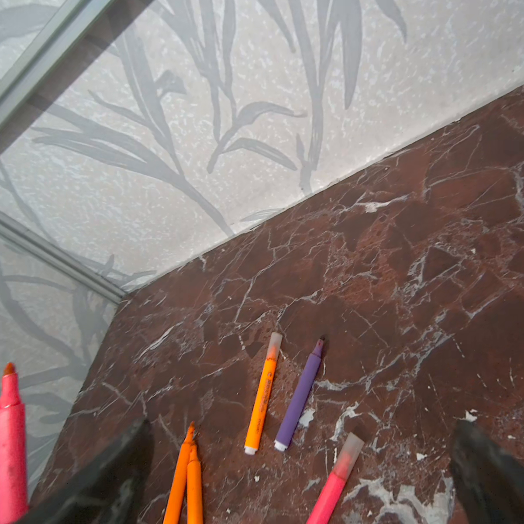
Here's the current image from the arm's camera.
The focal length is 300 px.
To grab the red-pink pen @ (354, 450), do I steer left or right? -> right
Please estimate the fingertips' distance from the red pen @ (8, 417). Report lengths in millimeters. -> 210 mm
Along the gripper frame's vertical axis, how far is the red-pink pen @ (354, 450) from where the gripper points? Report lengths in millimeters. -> down: 177 mm
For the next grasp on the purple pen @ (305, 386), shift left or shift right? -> right
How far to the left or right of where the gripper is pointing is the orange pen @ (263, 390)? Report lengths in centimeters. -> left: 4 cm
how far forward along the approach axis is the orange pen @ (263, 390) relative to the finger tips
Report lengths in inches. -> 8 in
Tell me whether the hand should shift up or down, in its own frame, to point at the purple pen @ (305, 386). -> down
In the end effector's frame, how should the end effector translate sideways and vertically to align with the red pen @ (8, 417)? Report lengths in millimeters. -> left: 183 mm; down: 79 mm
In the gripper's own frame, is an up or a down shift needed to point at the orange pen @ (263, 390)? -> down
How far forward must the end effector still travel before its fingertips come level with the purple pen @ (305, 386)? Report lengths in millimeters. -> 177 mm
